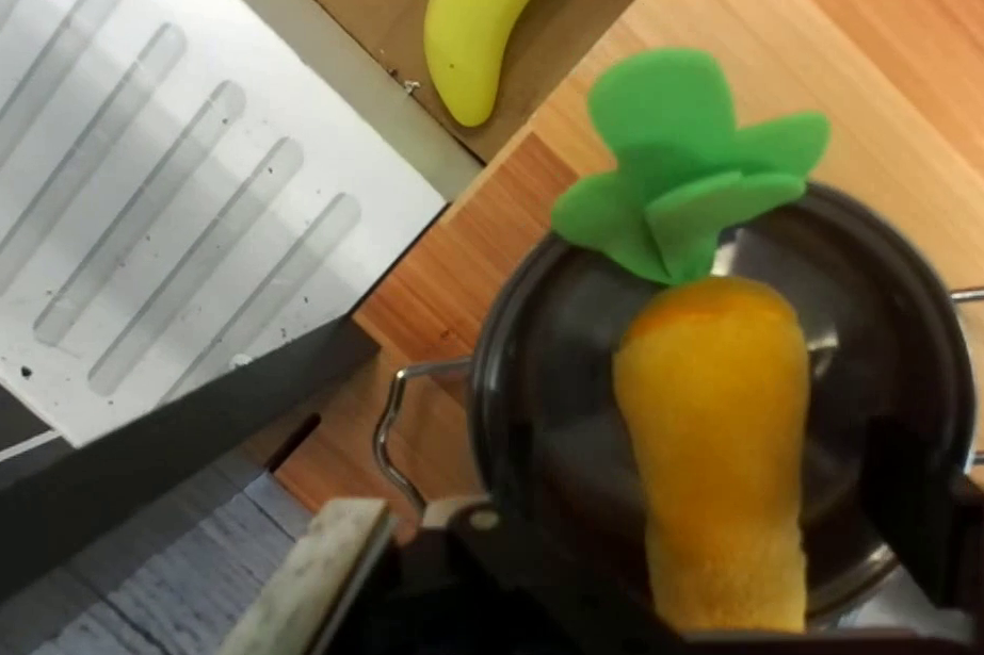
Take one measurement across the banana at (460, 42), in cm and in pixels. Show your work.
True size ~ 2.9 cm
Edge pixels: (424, 29), (502, 58)
Size in the image = sqrt((502 - 424)**2 + (58 - 29)**2) = 83 px
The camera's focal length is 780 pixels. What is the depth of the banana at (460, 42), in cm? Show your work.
Depth = focal length * true size / size in the image = 780 * 2.9 / 83 = 27.3 cm
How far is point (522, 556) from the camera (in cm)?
10.6
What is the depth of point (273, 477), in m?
0.20
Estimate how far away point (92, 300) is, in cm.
19.9
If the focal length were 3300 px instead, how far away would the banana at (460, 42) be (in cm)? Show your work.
Depth = focal length * true size / size in the image = 3300 * 2.9 / 83 = 115.3 cm
